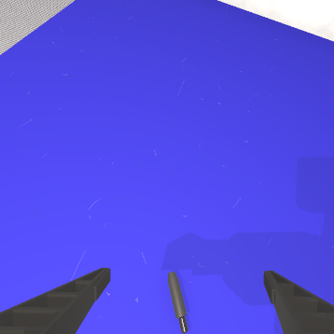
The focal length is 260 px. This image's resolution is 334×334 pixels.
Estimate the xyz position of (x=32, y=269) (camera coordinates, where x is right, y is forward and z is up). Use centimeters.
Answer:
(-10.5, 23.0, -8.1)

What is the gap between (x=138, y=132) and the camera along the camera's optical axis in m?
0.303

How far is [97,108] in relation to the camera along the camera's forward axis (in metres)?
0.317

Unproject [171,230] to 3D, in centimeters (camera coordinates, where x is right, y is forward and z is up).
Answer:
(0.6, 24.8, -5.9)

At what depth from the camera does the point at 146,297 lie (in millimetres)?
221

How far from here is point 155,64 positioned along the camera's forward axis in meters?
0.362

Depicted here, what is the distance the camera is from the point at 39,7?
165.0cm

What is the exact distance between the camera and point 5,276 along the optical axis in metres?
0.227

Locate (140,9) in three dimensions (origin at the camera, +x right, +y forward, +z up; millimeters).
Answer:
(-41, 428, 262)

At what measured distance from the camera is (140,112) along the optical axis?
317mm

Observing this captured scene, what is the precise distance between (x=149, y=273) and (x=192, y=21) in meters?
0.391

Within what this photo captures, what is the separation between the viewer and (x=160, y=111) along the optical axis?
1.050ft

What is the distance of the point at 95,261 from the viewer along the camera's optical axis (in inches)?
9.20
